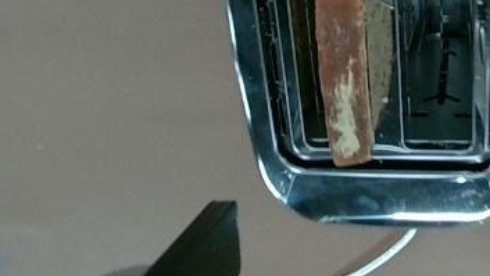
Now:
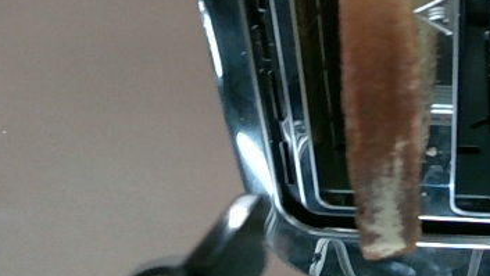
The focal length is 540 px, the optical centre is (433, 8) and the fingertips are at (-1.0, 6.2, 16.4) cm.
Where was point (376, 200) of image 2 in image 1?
[337, 103]
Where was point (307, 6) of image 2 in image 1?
[298, 1]
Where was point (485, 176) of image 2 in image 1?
[429, 129]
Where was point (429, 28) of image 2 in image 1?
[378, 3]
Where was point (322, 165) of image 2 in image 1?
[308, 124]
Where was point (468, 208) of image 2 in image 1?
[415, 147]
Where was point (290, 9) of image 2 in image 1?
out of view
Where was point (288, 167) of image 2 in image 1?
[282, 120]
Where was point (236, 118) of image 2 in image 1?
[246, 77]
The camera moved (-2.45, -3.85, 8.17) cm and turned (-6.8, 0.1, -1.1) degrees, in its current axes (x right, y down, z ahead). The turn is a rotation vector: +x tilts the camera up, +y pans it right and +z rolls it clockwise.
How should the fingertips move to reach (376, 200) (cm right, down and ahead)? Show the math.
In image 1: (337, 103)
Lens distortion: small
With the camera's turn undone = (337, 103) rotated by (6.8, -0.1, 1.1) degrees = (336, 36)
Disparity in y = 36 - 200 = -164 px
Pixels from centre = 36 - 8 = 28 px
Depth = (focal length * move down - pixels from centre * move ahead) / disparity = (540 * (-3.85) - 28 * 8.17) / (-164) = (-2079 - 228.76) / (-164) = -2307.76 / (-164) = 14.1 cm
Right of the camera = (x - centre x) * depth / focal length = (376 - 433) * 14.1 / 540 = -1.5 cm
Down from the camera = (y - centre y) * depth / focal length = (200 - 8) * 14.1 / 540 = 5.0 cm
Offset = (right, down, depth) - fingertips = (-1.5, 5.0, 14.1) - (-1.0, 6.2, 16.4) = (-0.5, -1.2, -2.3) cm
Would the fingertips close on that exact spot? maybe
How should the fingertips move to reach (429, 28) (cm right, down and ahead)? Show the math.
In image 1: (378, 3)
Lens distortion: small
With the camera's turn undone = (378, 3) rotated by (6.8, -0.1, 1.1) degrees = (377, -63)
Disparity in y = -63 - 28 = -91 px
Pixels from centre = -63 - 8 = -71 px
Depth = (focal length * move down - pixels from centre * move ahead) / disparity = (540 * (-3.85) - (-71) * 8.17) / (-91) = (-2079 - (-580.07)) / (-91) = -1498.93 / (-91) = 16.5 cm
Right of the camera = (x - centre x) * depth / focal length = (429 - 433) * 16.5 / 540 = -0.1 cm
Down from the camera = (y - centre y) * depth / focal length = (28 - 8) * 16.5 / 540 = 0.6 cm
Offset = (right, down, depth) - fingertips = (-0.1, 0.6, 16.5) - (-1.0, 6.2, 16.4) = (0.9, -5.6, 0.1) cm
Would the fingertips close on that exact spot? no
